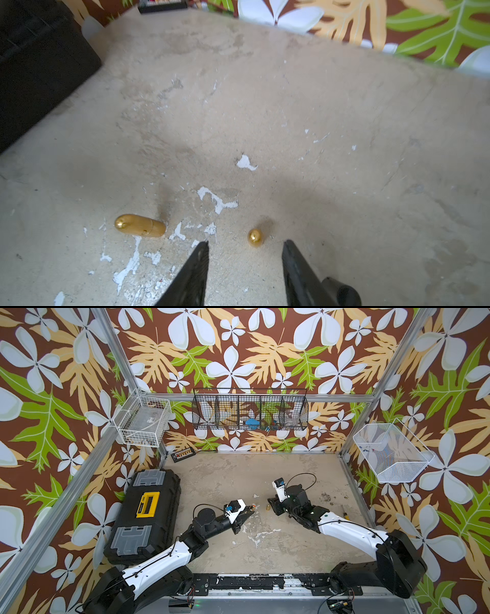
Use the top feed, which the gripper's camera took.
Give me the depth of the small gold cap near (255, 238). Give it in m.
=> 0.18 meters, roughly.
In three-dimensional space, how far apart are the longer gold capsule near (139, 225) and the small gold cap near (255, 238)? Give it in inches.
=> They're about 5 inches apart.
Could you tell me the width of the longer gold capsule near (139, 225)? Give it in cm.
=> 2 centimeters, roughly.
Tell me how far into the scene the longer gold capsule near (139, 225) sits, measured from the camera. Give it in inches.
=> Roughly 7 inches.
